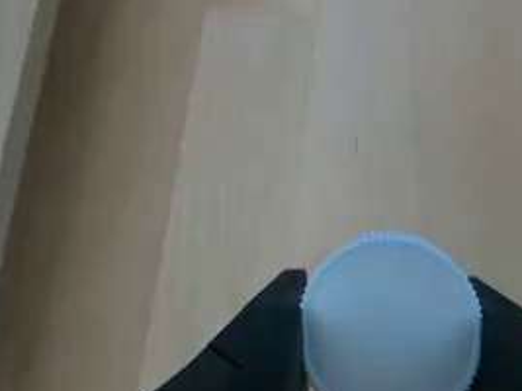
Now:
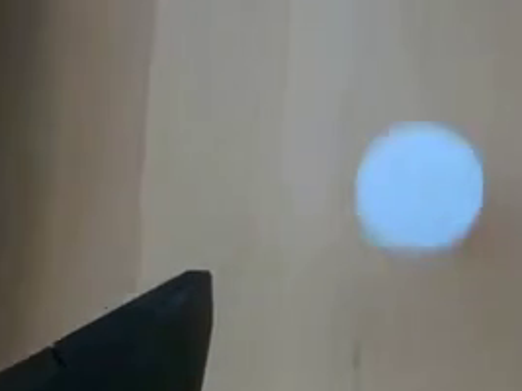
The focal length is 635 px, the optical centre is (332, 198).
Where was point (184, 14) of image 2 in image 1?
[224, 64]
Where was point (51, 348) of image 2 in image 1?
on the gripper
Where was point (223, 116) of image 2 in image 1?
[249, 153]
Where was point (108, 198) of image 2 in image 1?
[140, 212]
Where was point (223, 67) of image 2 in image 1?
[253, 112]
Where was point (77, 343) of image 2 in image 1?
on the gripper
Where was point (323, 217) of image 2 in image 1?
[327, 246]
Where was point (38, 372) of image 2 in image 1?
on the gripper
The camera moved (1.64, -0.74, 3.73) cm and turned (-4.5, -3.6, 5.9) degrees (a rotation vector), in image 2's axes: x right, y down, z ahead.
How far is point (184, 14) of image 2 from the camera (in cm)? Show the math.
Same point in image 1: (224, 64)
Lens distortion: small
Corrected for the turn = (224, 64) rotated by (4.5, 3.6, -5.9) degrees = (247, 23)
Shift in x = 247 - 184 = 63 px
Pixels from centre = 247 - 332 = -85 px
Depth = (focal length · move right - pixels from centre · move ahead) / shift = (635 · 1.64 - (-85) · 3.73) / 63 = (1041.4 - (-317.05)) / 63 = 1358.45 / 63 = 21.6 cm
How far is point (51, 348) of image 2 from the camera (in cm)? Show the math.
Same point in image 1: it moves with the camera, so can't triangulate
Estimated depth ≈ 7.6 cm
